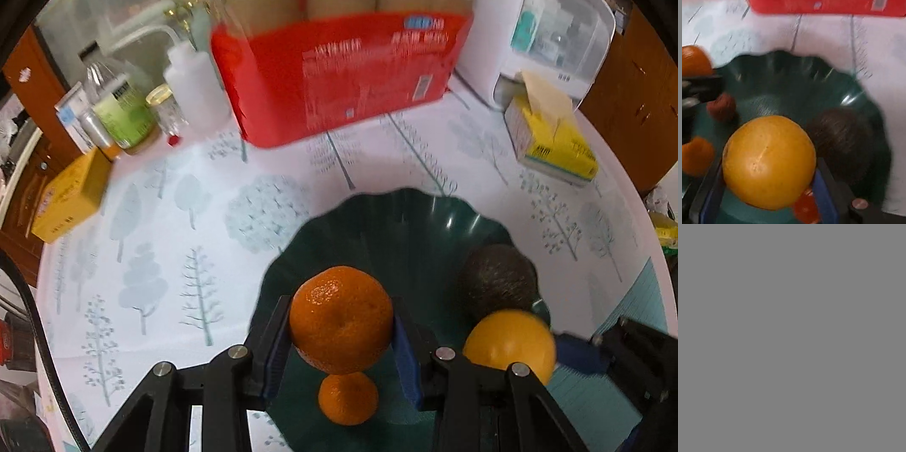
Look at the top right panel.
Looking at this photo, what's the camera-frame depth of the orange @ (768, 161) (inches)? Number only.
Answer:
3.8
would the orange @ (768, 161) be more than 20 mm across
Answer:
yes
